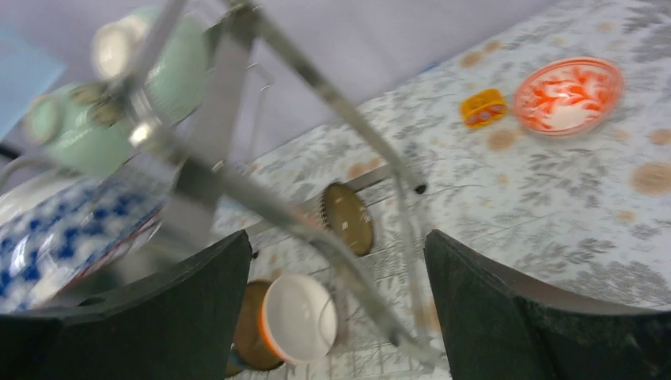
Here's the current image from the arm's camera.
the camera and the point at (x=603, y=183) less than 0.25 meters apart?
No

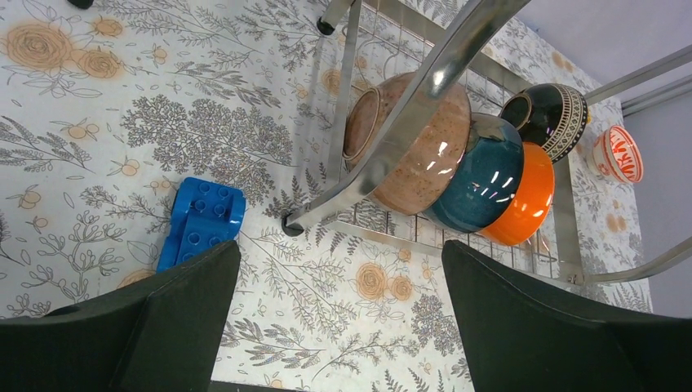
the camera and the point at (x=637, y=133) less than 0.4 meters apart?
No

